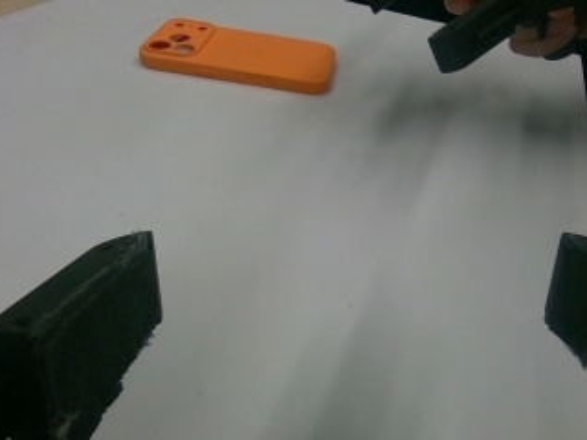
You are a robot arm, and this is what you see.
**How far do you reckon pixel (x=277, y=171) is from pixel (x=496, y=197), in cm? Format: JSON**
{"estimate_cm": 14}

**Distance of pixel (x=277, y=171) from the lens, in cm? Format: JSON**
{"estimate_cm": 24}

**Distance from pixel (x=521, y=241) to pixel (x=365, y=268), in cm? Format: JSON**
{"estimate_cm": 10}

